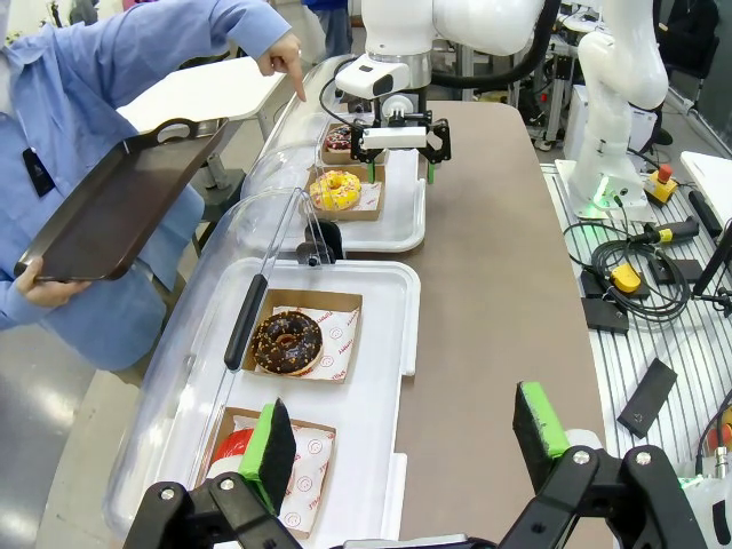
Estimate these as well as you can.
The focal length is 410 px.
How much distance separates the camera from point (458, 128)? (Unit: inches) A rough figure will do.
35 inches
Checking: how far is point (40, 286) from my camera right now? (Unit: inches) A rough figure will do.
17 inches
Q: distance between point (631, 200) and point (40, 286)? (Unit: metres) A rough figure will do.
1.18 metres
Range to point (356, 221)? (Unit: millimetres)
699 millimetres
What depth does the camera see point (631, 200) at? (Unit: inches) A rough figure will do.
34 inches
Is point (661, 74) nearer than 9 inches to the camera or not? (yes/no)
no
